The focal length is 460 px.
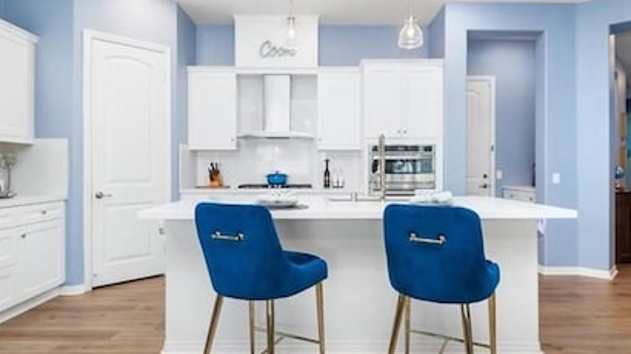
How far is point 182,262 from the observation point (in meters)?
2.76

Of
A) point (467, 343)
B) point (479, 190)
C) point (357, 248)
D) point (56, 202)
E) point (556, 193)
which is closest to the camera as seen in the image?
point (467, 343)

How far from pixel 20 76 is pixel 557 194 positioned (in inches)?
209

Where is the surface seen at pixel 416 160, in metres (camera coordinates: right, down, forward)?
(1.12, -0.18, 5.01)

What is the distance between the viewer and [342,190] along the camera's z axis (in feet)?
17.6

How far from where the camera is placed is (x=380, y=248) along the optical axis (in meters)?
2.70

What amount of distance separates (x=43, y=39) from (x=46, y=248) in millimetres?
1877

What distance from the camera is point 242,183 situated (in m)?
5.61

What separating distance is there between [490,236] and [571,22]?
3412 mm

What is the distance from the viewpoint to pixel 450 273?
1899 mm

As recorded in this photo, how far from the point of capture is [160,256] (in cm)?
482

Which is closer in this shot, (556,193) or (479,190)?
(556,193)

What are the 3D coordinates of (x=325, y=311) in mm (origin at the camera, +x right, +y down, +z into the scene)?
(62, 800, 2733)

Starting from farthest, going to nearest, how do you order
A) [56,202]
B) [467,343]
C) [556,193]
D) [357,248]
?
[556,193], [56,202], [357,248], [467,343]

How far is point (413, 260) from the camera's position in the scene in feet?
6.45

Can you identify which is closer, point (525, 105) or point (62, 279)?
point (62, 279)

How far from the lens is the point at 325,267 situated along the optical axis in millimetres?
2278

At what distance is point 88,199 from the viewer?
13.8ft

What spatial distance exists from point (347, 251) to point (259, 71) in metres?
3.27

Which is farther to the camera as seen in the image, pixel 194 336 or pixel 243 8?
pixel 243 8

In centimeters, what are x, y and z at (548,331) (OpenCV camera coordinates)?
(162, 107, 315)

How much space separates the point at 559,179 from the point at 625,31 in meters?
1.72

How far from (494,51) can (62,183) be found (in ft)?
16.8
